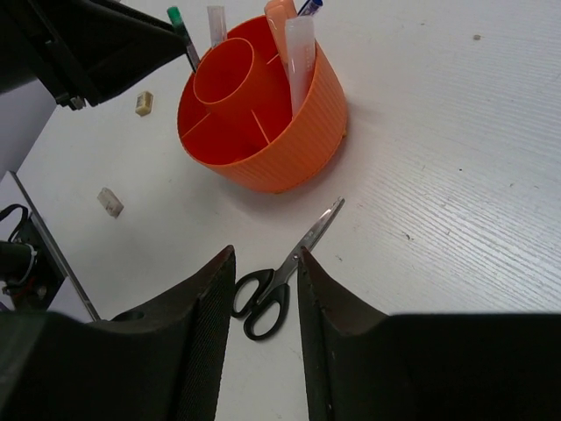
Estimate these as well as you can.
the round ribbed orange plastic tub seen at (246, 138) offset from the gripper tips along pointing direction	6.9in
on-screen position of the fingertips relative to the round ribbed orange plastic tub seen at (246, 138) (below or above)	below
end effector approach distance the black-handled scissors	2.8in
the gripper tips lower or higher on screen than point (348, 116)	lower
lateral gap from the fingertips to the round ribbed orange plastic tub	1.0in left
